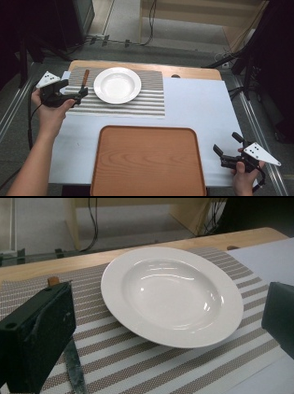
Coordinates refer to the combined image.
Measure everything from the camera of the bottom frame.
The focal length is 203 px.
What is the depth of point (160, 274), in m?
0.357
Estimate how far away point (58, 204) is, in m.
2.192
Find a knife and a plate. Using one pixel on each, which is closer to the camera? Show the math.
Knife: pixel (74, 370), depth ~ 22.5 cm
Plate: pixel (174, 296), depth ~ 32.7 cm
Depths: 22.5 < 32.7
Answer: knife
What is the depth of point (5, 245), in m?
1.536
